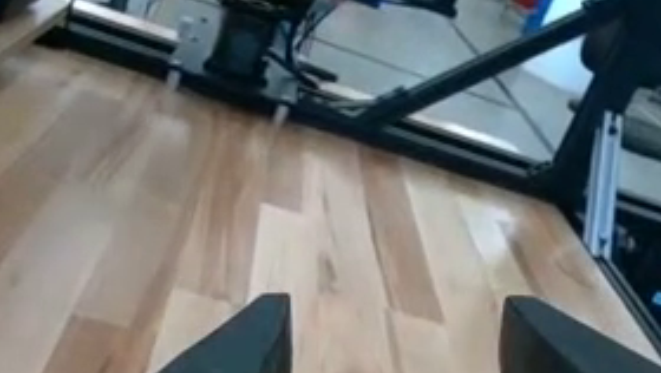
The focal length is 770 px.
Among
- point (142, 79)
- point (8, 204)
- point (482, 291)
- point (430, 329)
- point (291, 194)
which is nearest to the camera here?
point (8, 204)

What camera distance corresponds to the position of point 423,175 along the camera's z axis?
762mm

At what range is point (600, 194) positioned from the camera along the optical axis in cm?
76.3

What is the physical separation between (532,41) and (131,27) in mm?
411

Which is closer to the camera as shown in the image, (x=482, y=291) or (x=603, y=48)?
(x=482, y=291)

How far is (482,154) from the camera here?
832mm

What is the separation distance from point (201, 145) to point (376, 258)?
0.182 meters

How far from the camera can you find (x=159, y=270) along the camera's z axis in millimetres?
451

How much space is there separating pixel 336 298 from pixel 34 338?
0.193m

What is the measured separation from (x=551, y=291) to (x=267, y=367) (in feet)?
1.855

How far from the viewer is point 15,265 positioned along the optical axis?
1.342 ft

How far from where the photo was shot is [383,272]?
54.4 centimetres

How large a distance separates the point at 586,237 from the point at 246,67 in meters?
0.373

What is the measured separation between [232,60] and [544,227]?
0.346 metres

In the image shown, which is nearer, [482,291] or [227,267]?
[227,267]

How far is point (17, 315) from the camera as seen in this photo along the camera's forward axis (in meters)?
0.375

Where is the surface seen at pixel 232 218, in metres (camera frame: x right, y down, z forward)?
(-0.069, 0.023, 0.541)

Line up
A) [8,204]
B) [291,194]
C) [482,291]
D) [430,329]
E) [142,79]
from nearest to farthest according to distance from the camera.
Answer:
[8,204] < [430,329] < [482,291] < [291,194] < [142,79]

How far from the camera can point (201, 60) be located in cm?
76.6

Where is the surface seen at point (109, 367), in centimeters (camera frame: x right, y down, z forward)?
(-10.5, 8.6, 36.4)

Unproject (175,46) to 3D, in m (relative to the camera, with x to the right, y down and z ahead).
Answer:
(-0.159, -0.144, 0.793)

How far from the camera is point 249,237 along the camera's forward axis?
20.62 inches

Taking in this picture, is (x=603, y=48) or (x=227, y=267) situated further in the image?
(x=603, y=48)
